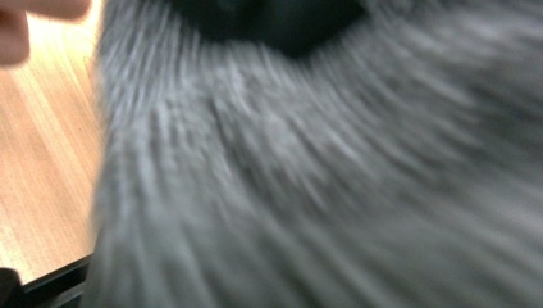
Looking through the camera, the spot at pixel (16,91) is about 17.5 centimetres away.
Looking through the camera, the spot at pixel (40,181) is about 14.7 centimetres away.
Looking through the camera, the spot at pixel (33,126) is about 16.4 centimetres away.
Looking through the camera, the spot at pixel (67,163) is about 15.6 centimetres away.
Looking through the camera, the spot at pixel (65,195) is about 14.5 centimetres away.
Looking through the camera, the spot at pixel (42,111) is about 17.2 centimetres away.
